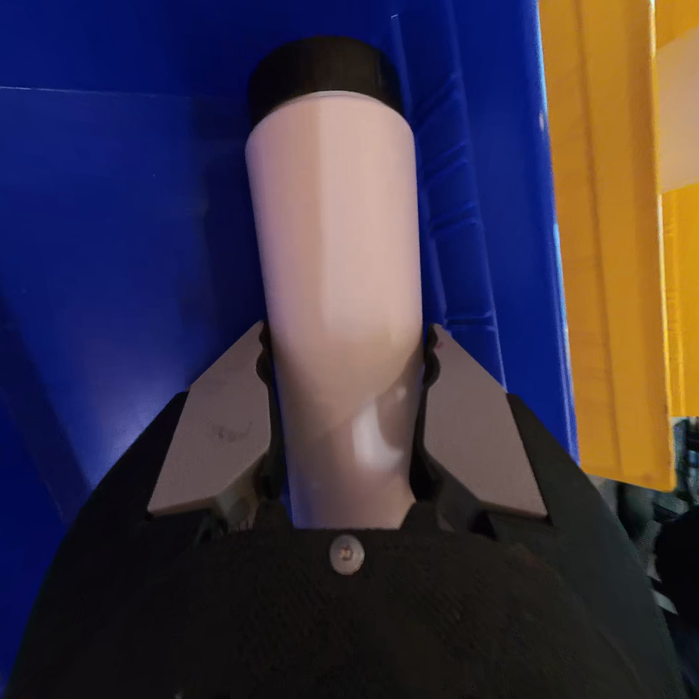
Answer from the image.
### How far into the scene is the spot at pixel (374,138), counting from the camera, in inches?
Around 3.8in.

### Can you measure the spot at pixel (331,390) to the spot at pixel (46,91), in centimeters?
Just about 16.2cm.

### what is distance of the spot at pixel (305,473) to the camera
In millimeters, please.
124mm from the camera.

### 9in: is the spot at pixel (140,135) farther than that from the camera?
No.

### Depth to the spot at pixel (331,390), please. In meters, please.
Estimated at 0.110m.

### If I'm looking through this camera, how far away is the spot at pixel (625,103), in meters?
About 0.137m.

